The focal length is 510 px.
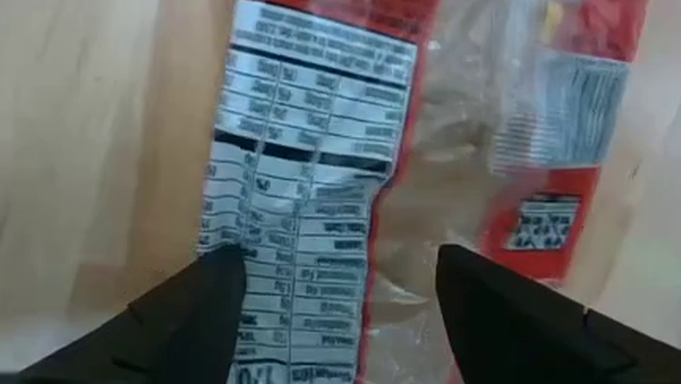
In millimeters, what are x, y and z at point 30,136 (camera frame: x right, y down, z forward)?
(-51, -9, 80)

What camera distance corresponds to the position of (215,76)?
91 millimetres

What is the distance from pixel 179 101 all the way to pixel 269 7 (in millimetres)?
24

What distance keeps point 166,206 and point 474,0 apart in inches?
3.08

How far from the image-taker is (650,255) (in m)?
0.208

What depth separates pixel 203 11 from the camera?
0.284 feet

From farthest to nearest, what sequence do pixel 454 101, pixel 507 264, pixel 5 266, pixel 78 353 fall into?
pixel 507 264 > pixel 454 101 > pixel 5 266 > pixel 78 353

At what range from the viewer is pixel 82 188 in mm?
87

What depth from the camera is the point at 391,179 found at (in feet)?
0.364

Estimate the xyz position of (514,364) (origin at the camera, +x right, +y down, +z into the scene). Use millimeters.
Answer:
(26, 26, 81)

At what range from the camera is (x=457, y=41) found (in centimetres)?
11.3

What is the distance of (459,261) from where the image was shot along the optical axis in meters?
0.100

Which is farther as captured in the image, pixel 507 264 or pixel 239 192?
pixel 507 264

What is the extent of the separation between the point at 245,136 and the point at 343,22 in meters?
0.029

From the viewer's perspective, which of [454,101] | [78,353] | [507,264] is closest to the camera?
[78,353]

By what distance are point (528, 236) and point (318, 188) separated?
0.068 m

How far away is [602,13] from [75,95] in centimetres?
12.8

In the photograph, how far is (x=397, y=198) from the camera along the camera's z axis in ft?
0.372

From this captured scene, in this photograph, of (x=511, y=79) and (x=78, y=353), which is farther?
(x=511, y=79)

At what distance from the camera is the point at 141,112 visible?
0.289ft

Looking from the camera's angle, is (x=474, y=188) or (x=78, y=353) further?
(x=474, y=188)

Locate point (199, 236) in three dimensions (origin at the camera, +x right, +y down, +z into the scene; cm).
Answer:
(-2.8, 0.9, 9.9)

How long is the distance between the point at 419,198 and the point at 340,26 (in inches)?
1.66
